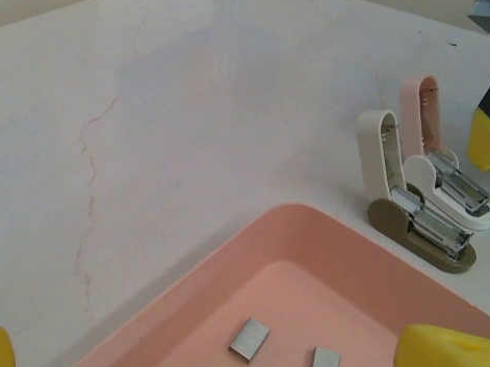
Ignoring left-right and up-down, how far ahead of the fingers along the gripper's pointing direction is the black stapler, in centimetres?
Black stapler not visible

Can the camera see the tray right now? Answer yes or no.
Yes

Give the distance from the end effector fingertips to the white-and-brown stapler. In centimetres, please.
20.6

